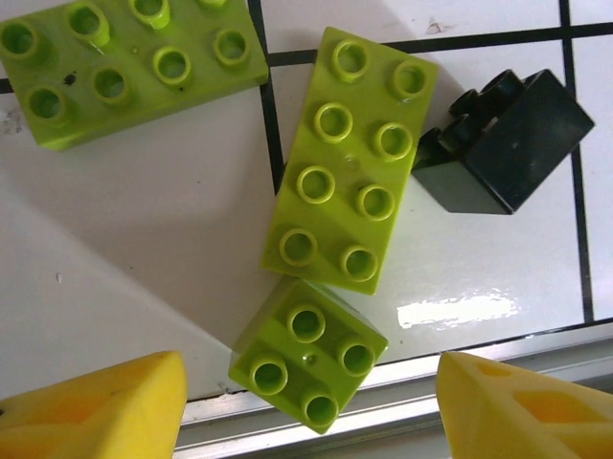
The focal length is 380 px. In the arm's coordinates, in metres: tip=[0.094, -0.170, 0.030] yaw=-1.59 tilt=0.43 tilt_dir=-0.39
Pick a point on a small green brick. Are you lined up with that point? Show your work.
Small green brick: pixel (308, 355)
Spot straight below the gripper: (308, 364)
Gap right in the picture: about 0.000 m
Gap up in the picture: about 0.002 m
Picture right, in the arm's axes = (cos(yaw), sin(yaw)) = (cos(-1.59), sin(-1.59)) = (-0.019, -1.000)
Picture up, in the arm's axes = (-sin(yaw), cos(yaw)) = (1.000, -0.019)
Move = gap right * picture right + gap up * picture up = 0.000 * (-0.019, -1.000) + 0.002 * (1.000, -0.019) = (0.002, 0.000) m
New position = tip + move = (0.094, -0.170) + (0.002, 0.000) = (0.096, -0.170) m
Distance to move = sqrt(0.002^2 + 0.000^2) = 0.002 m
Lined up (within 0.02 m)? 0.002 < 0.02, so yes
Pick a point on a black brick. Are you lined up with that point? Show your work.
Black brick: pixel (503, 143)
Spot straight below the gripper: (308, 364)
Gap right in the picture: about 0.045 m
Gap up in the picture: about 0.055 m
Picture right, in the arm's axes = (cos(yaw), sin(yaw)) = (cos(-1.59), sin(-1.59)) = (-0.019, -1.000)
Picture up, in the arm's axes = (-sin(yaw), cos(yaw)) = (1.000, -0.019)
Move = gap right * picture right + gap up * picture up = 0.045 * (-0.019, -1.000) + 0.055 * (1.000, -0.019) = (0.054, -0.046) m
New position = tip + move = (0.094, -0.170) + (0.054, -0.046) = (0.148, -0.216) m
Distance to move = sqrt(0.054^2 + (-0.046)^2) = 0.071 m
Lined up (within 0.02 m)? 0.071 >= 0.02, so no
